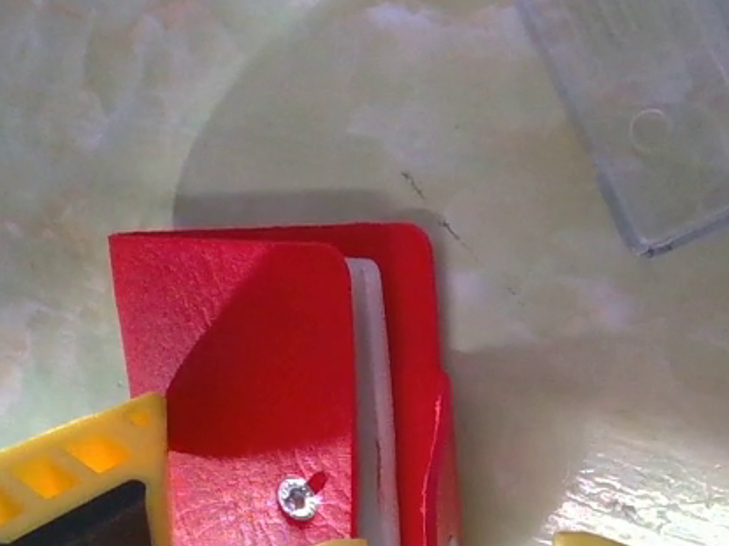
The depth of pixel column 278, row 44 is 15 centimeters.
Between pixel column 422, row 330 and pixel column 62, row 160, the more distant from the lens is pixel column 62, row 160.
Looking at pixel column 459, row 541 and pixel column 721, row 14, what sits nearer the lens is pixel column 721, row 14.
The straight-line distance between pixel column 626, row 327 and pixel column 422, row 330 is 4 centimeters.
Pixel column 626, row 327 is at a depth of 12 centimeters.
